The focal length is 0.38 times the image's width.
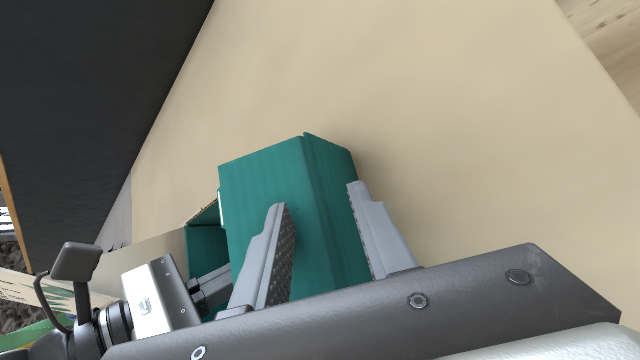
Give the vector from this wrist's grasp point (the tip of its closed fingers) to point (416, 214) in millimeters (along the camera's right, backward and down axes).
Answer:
(70, -34, 9)

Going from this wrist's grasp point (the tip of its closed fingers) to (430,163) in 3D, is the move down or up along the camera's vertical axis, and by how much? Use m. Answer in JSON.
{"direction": "up", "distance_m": 0.027}

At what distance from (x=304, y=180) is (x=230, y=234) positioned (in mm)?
59

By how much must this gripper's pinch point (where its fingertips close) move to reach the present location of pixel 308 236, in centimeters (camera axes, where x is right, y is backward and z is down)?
(-0.7, -0.2, 1.8)

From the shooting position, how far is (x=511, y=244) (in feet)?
0.48

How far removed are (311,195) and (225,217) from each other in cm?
5.9

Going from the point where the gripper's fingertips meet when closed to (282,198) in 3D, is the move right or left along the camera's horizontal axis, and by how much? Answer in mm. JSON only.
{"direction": "left", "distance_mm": 24}

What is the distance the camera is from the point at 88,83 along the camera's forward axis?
57.0cm

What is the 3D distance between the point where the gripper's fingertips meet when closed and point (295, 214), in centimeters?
1.8

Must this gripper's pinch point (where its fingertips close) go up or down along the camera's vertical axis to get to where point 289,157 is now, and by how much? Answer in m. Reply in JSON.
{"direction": "up", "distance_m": 0.031}

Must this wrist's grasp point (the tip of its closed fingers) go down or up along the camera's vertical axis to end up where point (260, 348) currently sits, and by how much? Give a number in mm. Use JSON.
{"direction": "down", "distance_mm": 20}

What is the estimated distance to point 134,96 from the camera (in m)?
0.64

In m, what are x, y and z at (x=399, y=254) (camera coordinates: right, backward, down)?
(0.026, -0.085, 0.025)

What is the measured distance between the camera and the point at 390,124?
0.20 meters

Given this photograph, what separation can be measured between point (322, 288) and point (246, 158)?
0.10 metres

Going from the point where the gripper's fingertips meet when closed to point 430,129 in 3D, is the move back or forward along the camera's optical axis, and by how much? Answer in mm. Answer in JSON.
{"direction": "forward", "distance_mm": 30}

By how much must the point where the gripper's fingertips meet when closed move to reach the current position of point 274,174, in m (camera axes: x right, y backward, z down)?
(-0.030, -0.017, -0.019)

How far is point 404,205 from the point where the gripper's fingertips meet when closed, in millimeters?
76

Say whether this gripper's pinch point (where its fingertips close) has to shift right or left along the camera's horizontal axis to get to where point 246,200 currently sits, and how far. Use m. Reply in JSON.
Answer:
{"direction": "left", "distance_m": 0.048}

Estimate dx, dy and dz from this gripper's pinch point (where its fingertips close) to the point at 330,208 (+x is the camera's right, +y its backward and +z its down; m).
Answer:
(0.007, -0.016, 0.003)
